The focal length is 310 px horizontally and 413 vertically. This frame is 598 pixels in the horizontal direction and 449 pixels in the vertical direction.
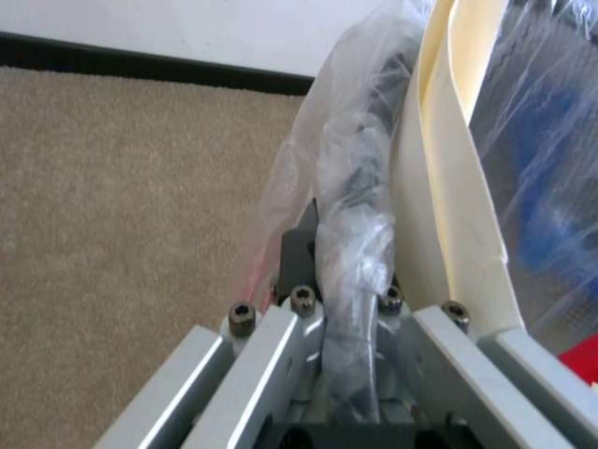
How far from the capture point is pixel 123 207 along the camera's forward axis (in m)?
0.54

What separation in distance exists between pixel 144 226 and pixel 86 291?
0.12m

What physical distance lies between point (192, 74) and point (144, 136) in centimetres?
14.4

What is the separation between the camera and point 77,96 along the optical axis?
577mm

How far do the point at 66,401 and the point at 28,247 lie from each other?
0.19 metres

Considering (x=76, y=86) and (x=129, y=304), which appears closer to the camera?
(x=129, y=304)

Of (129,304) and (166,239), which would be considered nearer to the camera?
(129,304)

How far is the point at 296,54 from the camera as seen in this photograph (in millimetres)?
713

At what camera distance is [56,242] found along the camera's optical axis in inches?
18.43

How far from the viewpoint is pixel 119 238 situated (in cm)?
51.0

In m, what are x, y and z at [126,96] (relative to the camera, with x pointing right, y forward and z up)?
(-0.351, 0.617, 0.195)

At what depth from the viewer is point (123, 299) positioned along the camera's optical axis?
1.553ft

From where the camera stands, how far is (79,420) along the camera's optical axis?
15.44 inches

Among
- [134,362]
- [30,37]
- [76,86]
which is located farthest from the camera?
[76,86]

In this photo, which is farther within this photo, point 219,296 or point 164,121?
point 164,121

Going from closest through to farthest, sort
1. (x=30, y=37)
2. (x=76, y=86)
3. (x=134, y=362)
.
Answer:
(x=134, y=362), (x=30, y=37), (x=76, y=86)

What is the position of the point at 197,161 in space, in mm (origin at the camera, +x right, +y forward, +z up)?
(-210, 638, 97)

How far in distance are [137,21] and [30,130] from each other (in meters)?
0.23

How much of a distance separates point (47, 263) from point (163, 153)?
0.796 ft

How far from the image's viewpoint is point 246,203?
25.35 inches

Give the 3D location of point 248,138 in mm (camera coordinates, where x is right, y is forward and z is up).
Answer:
(-115, 712, 150)

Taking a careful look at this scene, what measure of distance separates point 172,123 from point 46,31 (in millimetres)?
223

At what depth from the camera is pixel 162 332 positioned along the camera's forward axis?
0.48m
